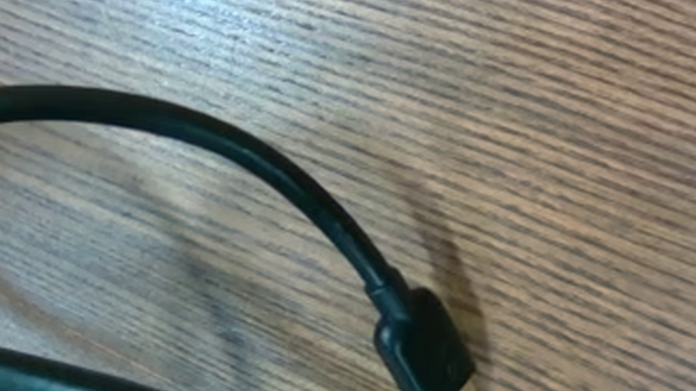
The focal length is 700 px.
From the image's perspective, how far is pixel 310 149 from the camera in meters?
0.15

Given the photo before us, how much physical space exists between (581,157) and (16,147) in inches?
5.16

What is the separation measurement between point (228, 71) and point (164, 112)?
0.134 feet

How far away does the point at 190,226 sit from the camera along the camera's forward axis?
158mm

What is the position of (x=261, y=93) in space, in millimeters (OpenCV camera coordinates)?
(-18, -21, 149)

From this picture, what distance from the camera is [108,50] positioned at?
6.29 inches

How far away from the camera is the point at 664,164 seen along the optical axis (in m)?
0.13

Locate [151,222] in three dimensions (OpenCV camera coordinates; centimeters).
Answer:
(-4.5, 0.6, 16.1)

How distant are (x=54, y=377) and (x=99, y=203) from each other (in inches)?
3.38

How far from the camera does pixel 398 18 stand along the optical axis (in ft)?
0.45

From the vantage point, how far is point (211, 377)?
161 millimetres

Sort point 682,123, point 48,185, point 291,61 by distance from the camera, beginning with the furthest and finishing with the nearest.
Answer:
point 48,185 → point 291,61 → point 682,123

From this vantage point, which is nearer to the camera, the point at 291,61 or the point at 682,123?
the point at 682,123

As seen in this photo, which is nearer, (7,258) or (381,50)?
(381,50)

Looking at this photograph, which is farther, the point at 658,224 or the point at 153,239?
the point at 153,239

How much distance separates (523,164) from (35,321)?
12.6 cm

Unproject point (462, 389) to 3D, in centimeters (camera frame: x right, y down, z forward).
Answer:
(2.4, 4.0, 14.2)

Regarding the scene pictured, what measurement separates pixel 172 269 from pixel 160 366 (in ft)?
0.08

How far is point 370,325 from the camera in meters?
0.15

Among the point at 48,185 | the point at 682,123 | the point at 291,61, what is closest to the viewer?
the point at 682,123

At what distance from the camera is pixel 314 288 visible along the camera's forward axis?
150mm

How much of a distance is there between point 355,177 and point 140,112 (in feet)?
0.16

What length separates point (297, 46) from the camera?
145 mm
